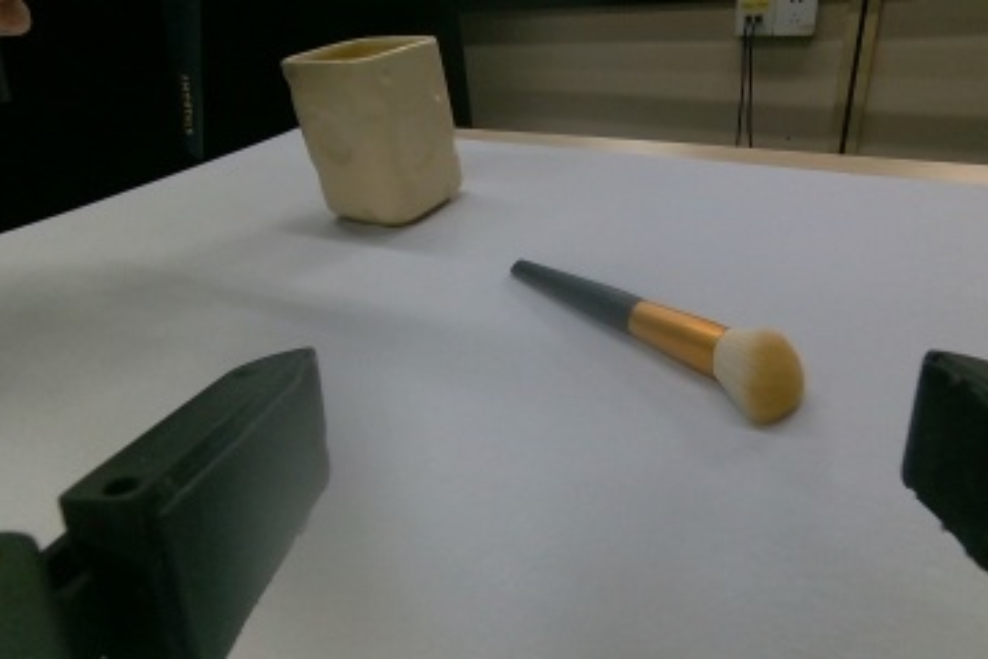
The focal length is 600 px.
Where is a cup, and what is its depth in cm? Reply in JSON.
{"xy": [369, 83], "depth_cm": 35.2}
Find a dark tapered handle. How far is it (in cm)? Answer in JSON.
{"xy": [602, 300], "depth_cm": 27.9}
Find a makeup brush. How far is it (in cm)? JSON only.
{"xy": [747, 358], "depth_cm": 21.5}
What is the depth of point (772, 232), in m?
0.346
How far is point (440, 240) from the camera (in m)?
0.385
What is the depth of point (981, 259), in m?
0.297
